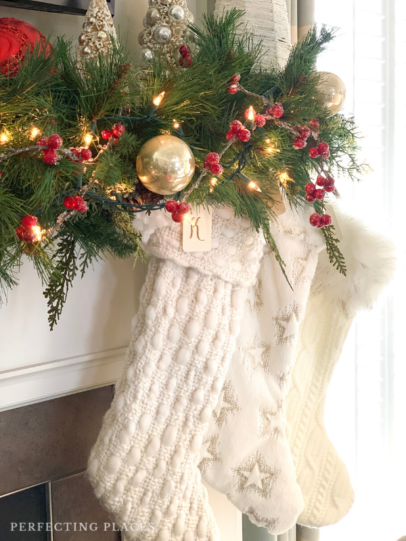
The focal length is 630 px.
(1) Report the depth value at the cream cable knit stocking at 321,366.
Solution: It's roughly 1061 mm from the lens.
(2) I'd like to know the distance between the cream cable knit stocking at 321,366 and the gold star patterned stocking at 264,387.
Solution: About 166 mm, straight-line.
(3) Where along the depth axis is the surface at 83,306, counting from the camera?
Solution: Roughly 909 mm from the viewpoint.
